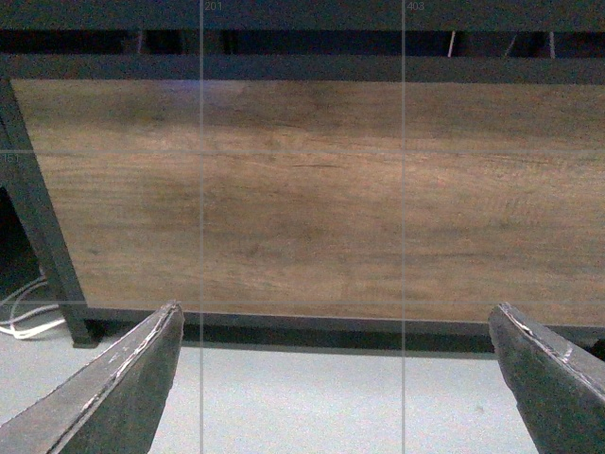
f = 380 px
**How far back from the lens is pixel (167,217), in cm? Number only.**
55.4

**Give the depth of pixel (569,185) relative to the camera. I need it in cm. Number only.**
50.5

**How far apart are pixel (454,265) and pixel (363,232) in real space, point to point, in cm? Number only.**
15.6

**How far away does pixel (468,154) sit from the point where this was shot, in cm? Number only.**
48.8

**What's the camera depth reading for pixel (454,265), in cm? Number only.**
58.3

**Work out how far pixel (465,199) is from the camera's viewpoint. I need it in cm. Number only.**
52.2

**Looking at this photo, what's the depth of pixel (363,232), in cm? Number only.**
55.8

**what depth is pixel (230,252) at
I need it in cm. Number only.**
58.6

